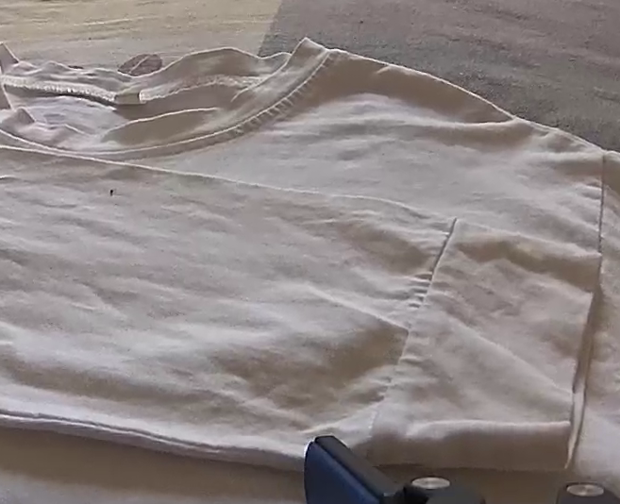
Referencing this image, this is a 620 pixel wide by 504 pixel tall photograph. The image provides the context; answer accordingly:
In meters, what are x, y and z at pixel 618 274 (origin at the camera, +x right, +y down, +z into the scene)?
(0.106, 0.006, 0.224)

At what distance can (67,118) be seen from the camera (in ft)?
1.00

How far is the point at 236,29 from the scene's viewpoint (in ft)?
1.21

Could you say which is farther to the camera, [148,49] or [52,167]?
[148,49]

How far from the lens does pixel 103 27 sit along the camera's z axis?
0.38 m

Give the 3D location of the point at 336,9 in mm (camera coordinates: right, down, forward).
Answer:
(19, -136, 386)

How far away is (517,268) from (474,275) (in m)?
0.02

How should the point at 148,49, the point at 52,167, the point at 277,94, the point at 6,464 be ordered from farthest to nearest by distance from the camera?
the point at 148,49 > the point at 277,94 > the point at 52,167 > the point at 6,464

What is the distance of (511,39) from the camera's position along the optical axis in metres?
0.36

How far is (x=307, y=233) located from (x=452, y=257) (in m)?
0.05

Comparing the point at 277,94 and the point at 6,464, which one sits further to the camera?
the point at 277,94

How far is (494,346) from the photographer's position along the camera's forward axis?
195mm

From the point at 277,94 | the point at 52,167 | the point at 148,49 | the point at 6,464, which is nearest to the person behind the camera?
the point at 6,464

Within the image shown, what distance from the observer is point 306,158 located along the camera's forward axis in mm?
276

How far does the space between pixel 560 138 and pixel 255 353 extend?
170mm

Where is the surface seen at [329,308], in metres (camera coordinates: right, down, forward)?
(0.006, 0.016, 0.209)

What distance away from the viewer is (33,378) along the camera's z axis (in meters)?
0.19

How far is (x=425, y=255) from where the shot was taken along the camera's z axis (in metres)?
0.23

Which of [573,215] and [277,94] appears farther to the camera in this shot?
[277,94]

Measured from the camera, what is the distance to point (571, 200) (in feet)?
0.83

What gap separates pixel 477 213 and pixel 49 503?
0.563 feet

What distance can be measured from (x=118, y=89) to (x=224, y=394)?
0.19m

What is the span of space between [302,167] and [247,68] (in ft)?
0.26
